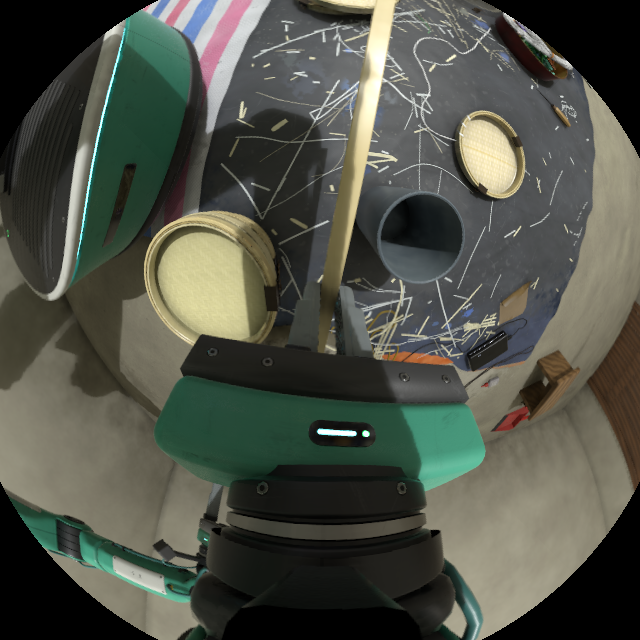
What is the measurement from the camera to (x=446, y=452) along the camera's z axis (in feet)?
0.163

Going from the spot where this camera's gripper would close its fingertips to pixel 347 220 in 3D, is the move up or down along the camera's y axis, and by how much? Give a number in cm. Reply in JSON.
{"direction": "up", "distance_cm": 4.2}

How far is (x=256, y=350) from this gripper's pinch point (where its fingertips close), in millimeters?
98

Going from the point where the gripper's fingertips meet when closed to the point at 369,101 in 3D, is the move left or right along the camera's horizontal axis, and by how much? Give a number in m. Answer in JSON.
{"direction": "right", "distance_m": 0.023}

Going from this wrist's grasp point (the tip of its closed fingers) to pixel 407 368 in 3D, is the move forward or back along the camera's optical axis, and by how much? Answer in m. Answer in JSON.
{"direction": "back", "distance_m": 0.084}

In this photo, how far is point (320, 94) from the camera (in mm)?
226

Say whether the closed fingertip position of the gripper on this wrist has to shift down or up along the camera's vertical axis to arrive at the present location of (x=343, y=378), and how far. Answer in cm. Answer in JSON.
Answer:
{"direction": "down", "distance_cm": 3.9}

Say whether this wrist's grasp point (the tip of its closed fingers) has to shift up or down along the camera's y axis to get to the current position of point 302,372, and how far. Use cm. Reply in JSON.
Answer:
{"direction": "down", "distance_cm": 3.7}

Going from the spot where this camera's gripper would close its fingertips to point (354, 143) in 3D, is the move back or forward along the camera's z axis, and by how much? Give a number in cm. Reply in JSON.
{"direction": "back", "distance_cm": 7.0}

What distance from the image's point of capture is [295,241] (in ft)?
1.307

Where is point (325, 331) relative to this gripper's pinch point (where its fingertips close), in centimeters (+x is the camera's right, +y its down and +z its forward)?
(-0.1, 2.8, 1.1)

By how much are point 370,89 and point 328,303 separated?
0.151m

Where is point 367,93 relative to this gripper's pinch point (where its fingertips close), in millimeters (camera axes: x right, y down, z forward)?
(21, -111, -91)

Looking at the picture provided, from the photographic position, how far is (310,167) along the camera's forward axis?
1.028 ft

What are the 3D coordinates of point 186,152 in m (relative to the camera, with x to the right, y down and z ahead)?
(-0.234, -0.294, 0.246)

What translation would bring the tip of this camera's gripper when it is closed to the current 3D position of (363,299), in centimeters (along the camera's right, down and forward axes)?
(9.0, -2.6, 30.6)

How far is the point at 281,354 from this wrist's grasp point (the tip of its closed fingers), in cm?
9.5

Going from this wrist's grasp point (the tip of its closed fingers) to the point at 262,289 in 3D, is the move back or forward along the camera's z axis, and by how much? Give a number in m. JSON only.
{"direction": "forward", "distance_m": 0.088}
